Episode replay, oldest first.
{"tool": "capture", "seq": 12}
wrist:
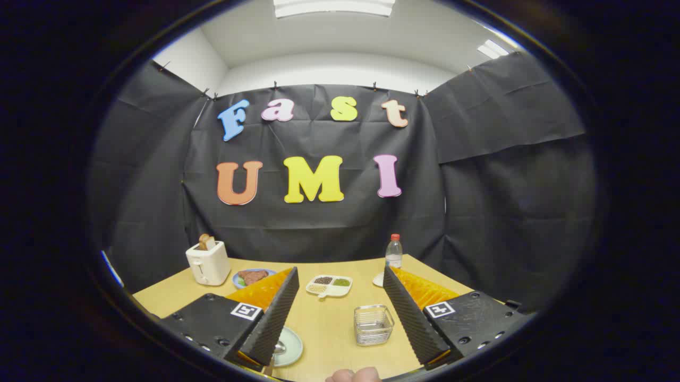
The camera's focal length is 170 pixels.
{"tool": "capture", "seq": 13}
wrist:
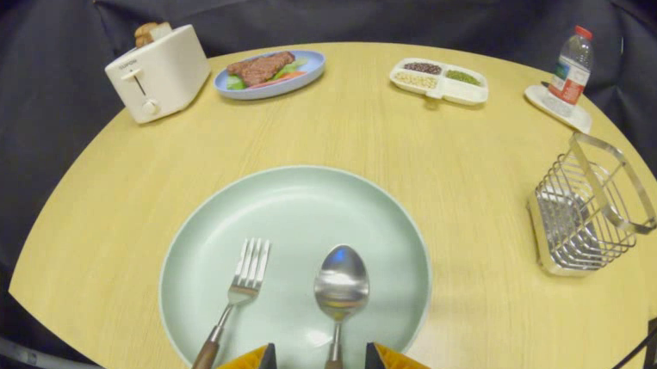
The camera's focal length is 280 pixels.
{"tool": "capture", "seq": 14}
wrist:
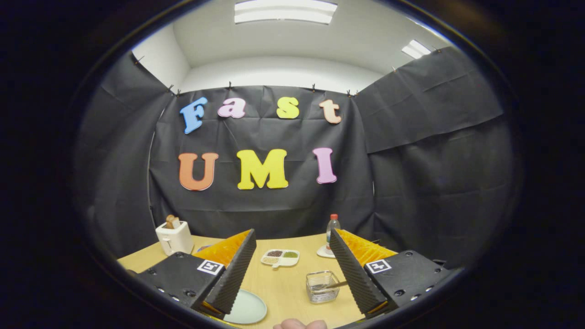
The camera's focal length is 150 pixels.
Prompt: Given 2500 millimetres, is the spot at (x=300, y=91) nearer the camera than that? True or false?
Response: true

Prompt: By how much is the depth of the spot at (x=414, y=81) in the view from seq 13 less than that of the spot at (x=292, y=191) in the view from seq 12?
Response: 531 millimetres

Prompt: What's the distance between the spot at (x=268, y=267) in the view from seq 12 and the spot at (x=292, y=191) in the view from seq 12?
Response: 488 millimetres

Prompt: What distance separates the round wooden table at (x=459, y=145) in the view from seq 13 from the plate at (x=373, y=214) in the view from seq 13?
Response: 166 millimetres

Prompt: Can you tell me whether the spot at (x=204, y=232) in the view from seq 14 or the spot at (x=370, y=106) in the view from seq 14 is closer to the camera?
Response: the spot at (x=204, y=232) in the view from seq 14

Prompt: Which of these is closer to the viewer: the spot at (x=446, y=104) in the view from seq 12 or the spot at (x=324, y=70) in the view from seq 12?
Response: the spot at (x=446, y=104) in the view from seq 12

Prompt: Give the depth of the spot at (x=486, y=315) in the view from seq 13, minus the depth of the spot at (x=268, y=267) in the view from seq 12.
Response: -519 millimetres

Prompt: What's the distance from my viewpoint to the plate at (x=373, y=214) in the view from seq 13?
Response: 216 millimetres

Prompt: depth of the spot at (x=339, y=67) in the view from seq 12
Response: 1081 millimetres

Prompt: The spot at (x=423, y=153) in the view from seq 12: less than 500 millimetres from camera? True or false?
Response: false

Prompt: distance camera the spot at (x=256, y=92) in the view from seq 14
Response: 1054 millimetres

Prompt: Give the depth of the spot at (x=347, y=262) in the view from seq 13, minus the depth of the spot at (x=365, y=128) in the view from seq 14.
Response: -907 millimetres

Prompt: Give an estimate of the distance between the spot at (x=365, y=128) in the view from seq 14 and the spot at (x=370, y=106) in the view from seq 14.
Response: 227 millimetres

